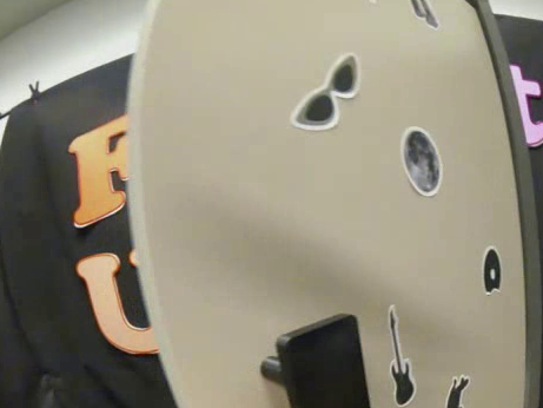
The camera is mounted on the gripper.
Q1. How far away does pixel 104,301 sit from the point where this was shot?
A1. 1014 mm

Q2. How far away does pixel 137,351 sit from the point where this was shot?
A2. 970 mm

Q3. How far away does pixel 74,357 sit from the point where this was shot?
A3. 1022 mm

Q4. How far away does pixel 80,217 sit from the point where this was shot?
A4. 1088 mm

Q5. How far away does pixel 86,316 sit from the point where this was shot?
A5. 1029 mm

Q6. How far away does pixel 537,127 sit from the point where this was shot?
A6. 904 mm

